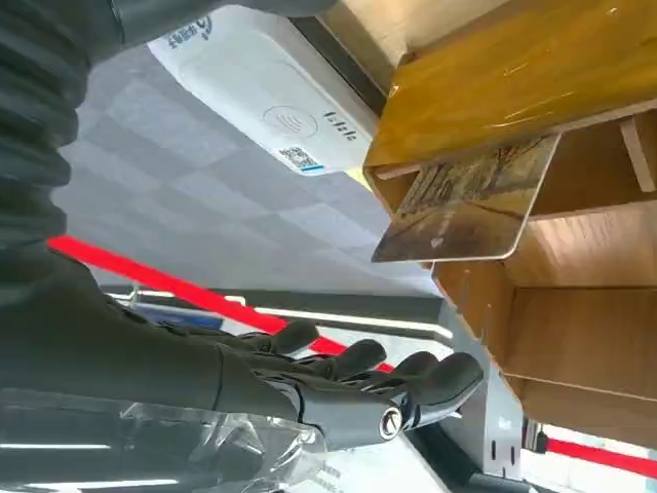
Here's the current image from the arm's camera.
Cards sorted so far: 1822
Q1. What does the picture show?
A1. It shows a black robotic hand near a wooden shelf unit, a thin printed card and a white device on the far side.

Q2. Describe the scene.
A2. A dark robotic hand reaches across the view near an open wooden shelf unit, with a picture card sticking out of it. A white device with a QR code sits beside the wood, and a grey tiled floor and red strips are visible around them.

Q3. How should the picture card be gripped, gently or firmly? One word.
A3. Gently

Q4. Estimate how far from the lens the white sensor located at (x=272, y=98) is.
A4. 21.3 centimetres

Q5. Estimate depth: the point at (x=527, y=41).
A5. 14.7 centimetres

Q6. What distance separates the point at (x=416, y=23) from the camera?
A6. 18.8 centimetres

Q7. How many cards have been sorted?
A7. So far, 1822 cards have been sorted.

